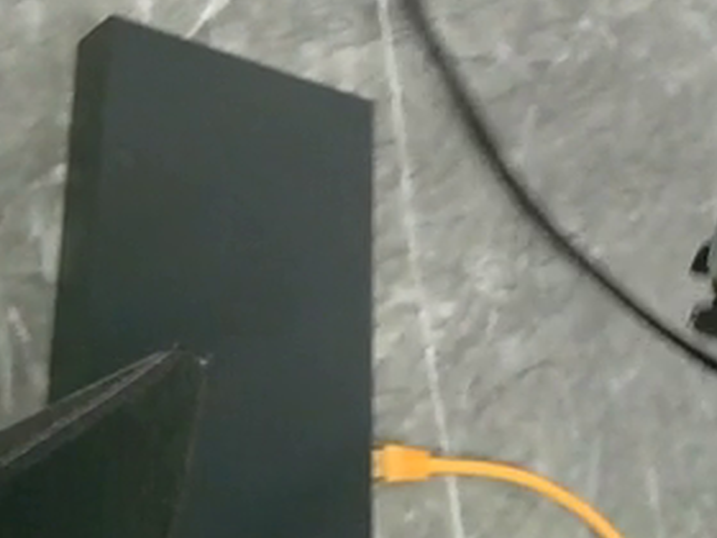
Q: Tell me how far into the scene the point at (626, 139) sits, measured from the camera.
A: Roughly 50.5 centimetres
Q: Length of the straight line joining the point at (93, 413) and the point at (126, 452)?
A: Roughly 0.9 centimetres
Q: I want to know how far the point at (3, 80) is from the camera.
A: Roughly 31.8 centimetres
